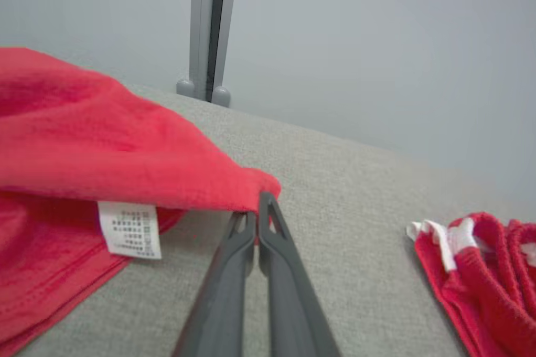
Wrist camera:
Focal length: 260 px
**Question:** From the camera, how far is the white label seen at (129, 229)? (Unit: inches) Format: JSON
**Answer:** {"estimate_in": 4.4}

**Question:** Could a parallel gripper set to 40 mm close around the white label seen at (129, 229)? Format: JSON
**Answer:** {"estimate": true}

